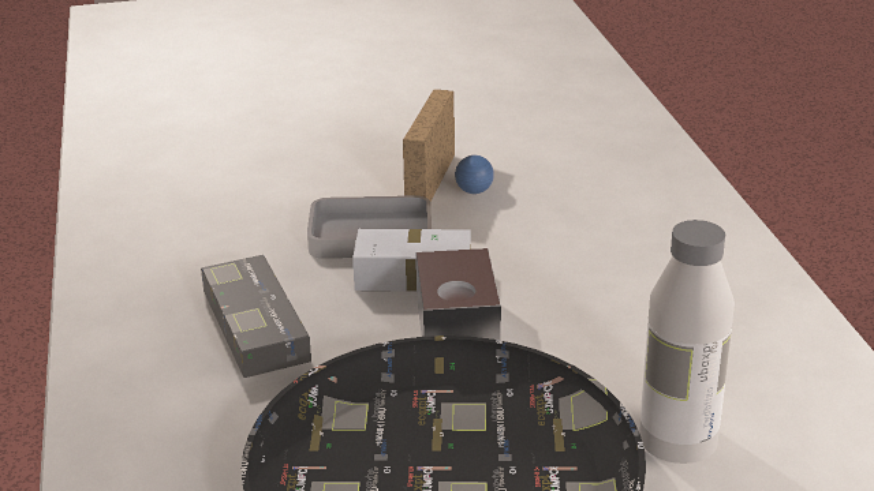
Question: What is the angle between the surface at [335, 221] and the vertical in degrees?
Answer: 90

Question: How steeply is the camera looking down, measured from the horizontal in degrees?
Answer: 31

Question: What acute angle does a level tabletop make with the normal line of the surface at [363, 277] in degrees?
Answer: 0

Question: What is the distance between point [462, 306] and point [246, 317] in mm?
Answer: 152

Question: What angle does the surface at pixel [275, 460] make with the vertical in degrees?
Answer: 63

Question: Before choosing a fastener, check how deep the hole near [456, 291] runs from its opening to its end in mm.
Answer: 4

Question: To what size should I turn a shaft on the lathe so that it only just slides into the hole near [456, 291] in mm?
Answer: 26

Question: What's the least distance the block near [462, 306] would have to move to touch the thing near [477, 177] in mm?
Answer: 143

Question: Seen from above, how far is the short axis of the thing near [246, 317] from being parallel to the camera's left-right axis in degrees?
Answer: 21

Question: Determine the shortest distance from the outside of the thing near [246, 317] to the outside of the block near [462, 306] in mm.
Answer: 77

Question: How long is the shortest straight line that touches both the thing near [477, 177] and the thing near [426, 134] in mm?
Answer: 15

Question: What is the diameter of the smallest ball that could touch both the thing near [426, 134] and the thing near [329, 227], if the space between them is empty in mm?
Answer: 5

